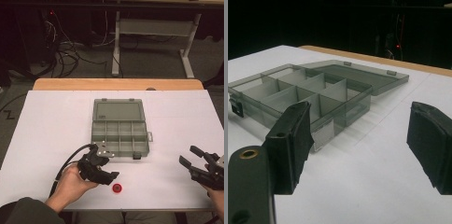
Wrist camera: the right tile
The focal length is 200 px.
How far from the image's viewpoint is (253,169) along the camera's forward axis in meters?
0.062

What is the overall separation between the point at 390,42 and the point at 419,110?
212.3 centimetres

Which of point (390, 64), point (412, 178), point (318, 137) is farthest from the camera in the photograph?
point (390, 64)

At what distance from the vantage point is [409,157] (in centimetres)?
22.6

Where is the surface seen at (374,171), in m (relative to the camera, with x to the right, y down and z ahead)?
(0.036, 0.062, 0.211)

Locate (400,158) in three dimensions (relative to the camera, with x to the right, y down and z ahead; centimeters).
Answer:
(6.7, 5.1, 22.5)

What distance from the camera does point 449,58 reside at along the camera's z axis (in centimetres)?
164.2

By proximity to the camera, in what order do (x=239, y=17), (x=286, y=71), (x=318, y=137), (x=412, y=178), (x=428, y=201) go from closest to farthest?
(x=428, y=201) → (x=412, y=178) → (x=318, y=137) → (x=286, y=71) → (x=239, y=17)

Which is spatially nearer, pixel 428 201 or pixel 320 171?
pixel 428 201

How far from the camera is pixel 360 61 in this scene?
0.530m

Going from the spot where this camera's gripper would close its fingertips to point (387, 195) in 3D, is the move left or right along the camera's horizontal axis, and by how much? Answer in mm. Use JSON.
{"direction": "right", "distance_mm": 33}

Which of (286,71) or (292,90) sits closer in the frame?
(292,90)

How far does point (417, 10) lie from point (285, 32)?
2.420ft

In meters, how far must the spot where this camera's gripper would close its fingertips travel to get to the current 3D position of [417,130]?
0.032

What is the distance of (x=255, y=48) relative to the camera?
95.6 cm

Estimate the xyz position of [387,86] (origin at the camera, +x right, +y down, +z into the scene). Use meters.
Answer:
(0.084, -0.046, 0.361)

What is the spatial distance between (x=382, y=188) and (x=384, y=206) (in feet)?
0.062

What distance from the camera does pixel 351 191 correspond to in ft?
0.628

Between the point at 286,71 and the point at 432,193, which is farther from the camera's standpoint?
the point at 286,71

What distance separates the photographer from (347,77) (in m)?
0.436

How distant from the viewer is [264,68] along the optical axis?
0.508 meters

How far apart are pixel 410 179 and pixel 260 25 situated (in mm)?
988

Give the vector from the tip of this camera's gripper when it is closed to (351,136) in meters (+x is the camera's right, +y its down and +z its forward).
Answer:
(0.004, 0.025, 0.150)

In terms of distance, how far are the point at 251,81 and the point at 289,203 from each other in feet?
0.778

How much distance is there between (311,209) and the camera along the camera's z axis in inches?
6.99

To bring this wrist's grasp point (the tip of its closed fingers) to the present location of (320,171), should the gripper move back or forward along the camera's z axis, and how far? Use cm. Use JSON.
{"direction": "forward", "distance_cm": 10.2}

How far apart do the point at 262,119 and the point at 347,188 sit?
0.158 m
